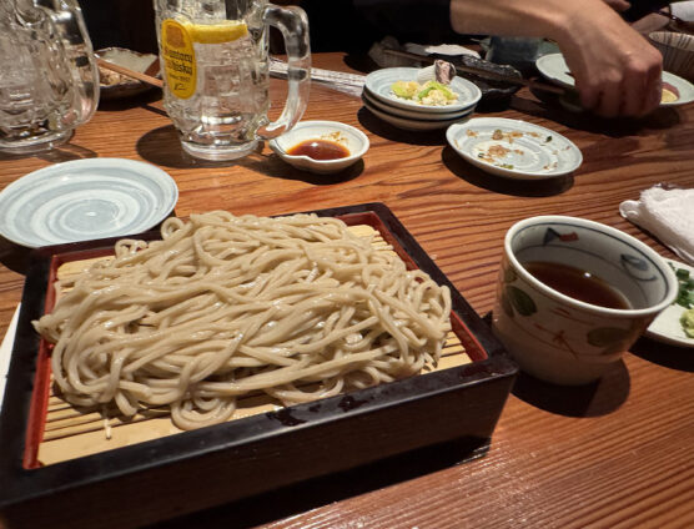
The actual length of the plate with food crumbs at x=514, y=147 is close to 10.9 centimetres.
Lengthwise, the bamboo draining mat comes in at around 16.4 centimetres.
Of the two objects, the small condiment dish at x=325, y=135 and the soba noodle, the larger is the soba noodle.
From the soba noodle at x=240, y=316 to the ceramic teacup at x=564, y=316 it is 14.0 centimetres.
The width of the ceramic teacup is 7.6 centimetres.
